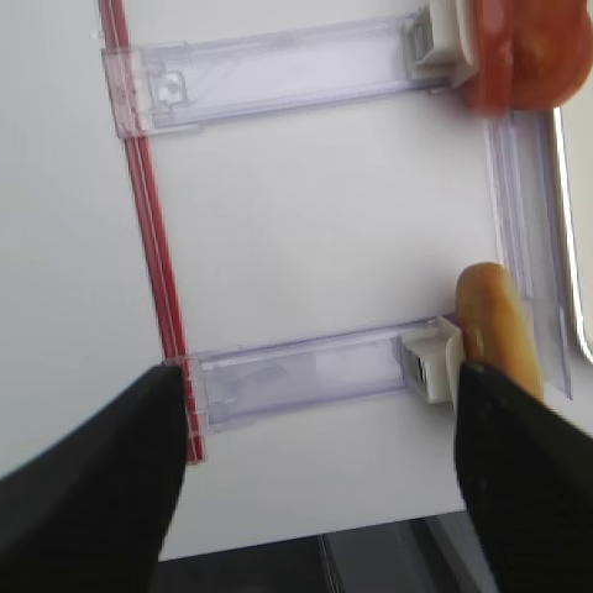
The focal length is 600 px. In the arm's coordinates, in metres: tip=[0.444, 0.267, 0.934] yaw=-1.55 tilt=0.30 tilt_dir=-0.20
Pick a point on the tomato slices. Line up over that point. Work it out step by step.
Tomato slices: pixel (533, 51)
Where the gripper would land: (293, 297)
Gap right in the picture: about 0.092 m
Gap up in the picture: about 0.101 m
Picture right, in the arm's axes = (cos(yaw), sin(yaw)) = (cos(-1.55), sin(-1.55)) = (0.021, -1.000)
Picture up, in the arm's axes = (-sin(yaw), cos(yaw)) = (1.000, 0.021)
Move = gap right * picture right + gap up * picture up = 0.092 * (0.021, -1.000) + 0.101 * (1.000, 0.021) = (0.103, -0.090) m
Goal = tip + move = (0.444, 0.267) + (0.103, -0.090) = (0.547, 0.177) m
Distance to move = sqrt(0.103^2 + (-0.090)^2) = 0.137 m
Lined up to begin with (within 0.02 m)? 0.137 >= 0.02, so no
